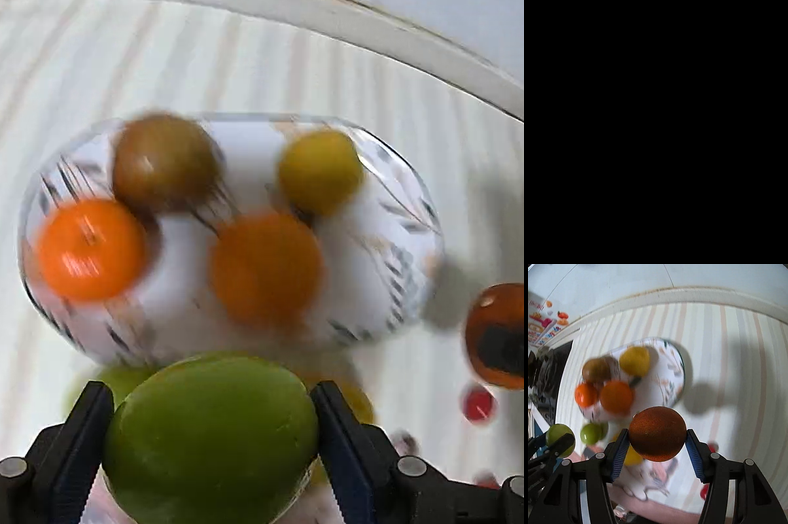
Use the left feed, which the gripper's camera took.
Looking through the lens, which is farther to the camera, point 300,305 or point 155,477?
point 300,305

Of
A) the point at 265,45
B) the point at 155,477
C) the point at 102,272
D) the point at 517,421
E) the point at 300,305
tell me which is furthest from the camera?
the point at 265,45

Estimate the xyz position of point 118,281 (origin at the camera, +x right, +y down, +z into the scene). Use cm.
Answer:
(-7.4, 0.9, 19.7)

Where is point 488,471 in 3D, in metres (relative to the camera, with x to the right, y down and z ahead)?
(0.190, 0.163, 0.256)

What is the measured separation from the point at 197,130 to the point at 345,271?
0.431ft

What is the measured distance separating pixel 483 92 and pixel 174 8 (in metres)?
0.342

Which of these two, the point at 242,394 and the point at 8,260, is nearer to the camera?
the point at 242,394

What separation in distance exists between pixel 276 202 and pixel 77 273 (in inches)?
5.58

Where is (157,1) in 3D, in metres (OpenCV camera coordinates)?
(-0.093, -0.260, 0.327)

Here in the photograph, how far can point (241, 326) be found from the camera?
23.4 cm

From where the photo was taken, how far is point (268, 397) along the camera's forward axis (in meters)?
0.095

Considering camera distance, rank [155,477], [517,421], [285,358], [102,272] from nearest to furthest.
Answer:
1. [155,477]
2. [102,272]
3. [285,358]
4. [517,421]

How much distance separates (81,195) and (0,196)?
6.7 cm

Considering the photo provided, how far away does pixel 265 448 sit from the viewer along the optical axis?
0.280 feet

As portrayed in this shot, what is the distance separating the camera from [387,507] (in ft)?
0.208

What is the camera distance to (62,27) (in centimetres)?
29.7

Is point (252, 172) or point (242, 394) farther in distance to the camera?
point (252, 172)

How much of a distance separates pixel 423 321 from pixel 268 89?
0.722ft

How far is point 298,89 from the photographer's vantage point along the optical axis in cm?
32.1

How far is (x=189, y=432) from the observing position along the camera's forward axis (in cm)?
8.3

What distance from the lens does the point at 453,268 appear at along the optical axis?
0.300 metres

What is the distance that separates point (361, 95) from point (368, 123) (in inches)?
1.31

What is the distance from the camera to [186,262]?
9.71 inches
